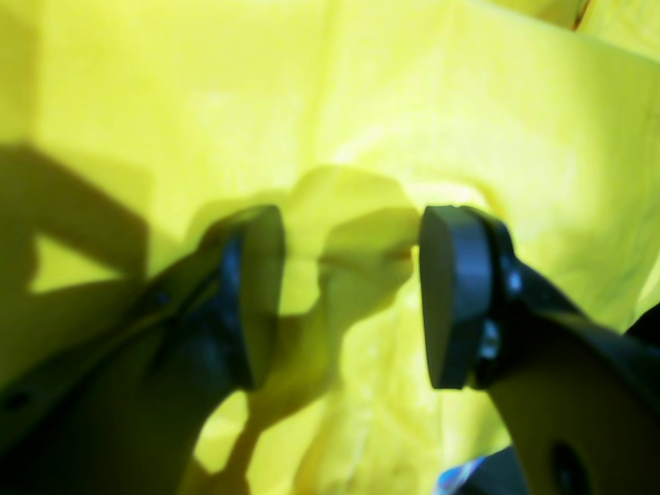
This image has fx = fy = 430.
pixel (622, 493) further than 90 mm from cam no
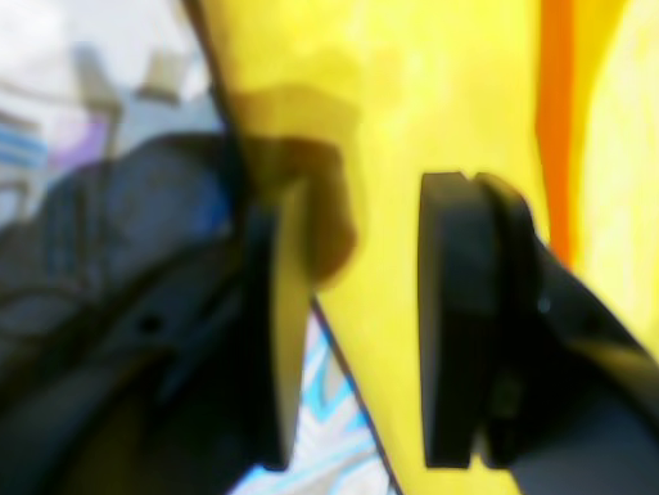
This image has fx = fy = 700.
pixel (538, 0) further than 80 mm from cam yes
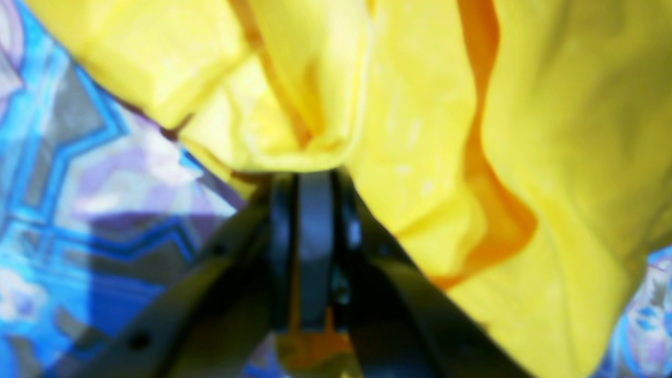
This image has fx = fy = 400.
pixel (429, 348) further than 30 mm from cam yes
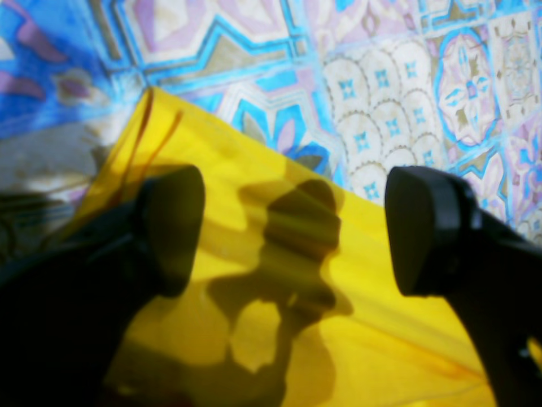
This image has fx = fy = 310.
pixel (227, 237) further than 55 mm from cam yes
